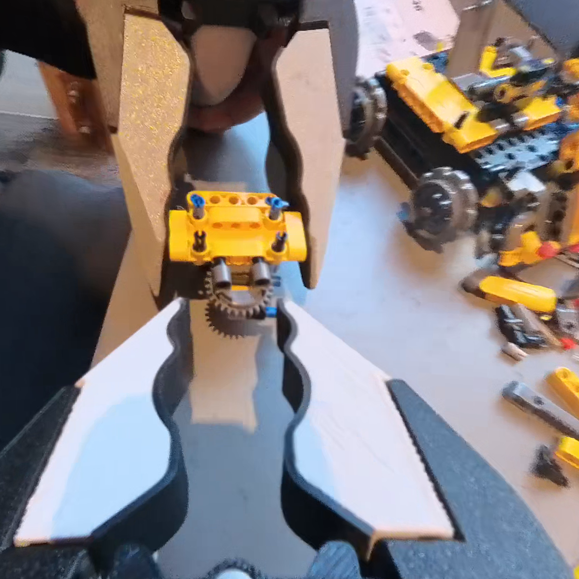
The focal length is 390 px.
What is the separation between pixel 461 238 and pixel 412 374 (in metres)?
0.10

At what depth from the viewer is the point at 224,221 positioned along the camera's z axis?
166 mm

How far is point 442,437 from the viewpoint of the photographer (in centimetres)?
8.2

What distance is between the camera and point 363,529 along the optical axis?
61 millimetres

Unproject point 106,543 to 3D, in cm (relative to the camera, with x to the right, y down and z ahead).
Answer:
(-2.9, 4.1, 5.3)

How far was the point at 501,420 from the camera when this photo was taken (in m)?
0.19

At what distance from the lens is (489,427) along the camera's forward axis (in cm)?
19.0

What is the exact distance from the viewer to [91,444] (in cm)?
6.9

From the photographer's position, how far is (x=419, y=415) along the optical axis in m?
0.09

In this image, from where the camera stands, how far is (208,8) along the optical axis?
6.46 inches

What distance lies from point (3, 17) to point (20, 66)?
1.44m

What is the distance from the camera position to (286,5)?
172mm

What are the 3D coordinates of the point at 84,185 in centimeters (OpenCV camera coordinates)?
(-19.2, -9.2, 35.3)

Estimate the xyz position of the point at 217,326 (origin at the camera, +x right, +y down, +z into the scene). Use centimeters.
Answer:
(-3.7, 2.1, 19.1)
